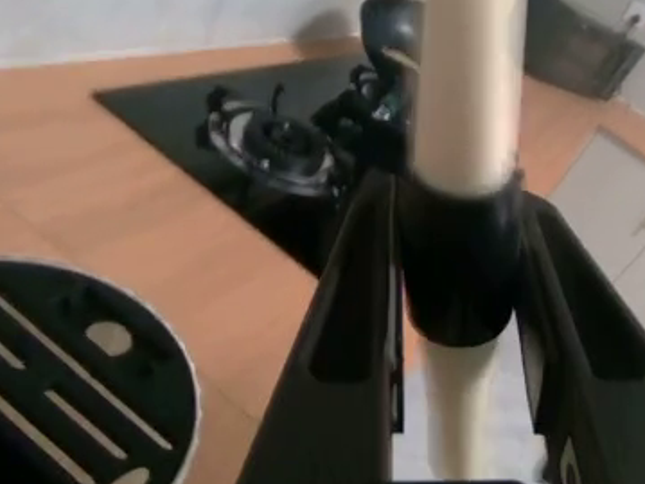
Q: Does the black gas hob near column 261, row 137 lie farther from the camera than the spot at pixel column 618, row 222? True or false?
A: False.
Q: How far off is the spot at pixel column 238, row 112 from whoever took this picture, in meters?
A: About 0.831 m.
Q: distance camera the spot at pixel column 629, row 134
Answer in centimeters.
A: About 160.7 cm.
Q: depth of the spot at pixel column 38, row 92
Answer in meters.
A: About 0.708 m.
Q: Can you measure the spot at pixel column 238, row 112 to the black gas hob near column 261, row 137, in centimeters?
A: About 6.9 cm.
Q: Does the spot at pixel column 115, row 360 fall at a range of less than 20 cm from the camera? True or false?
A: False.
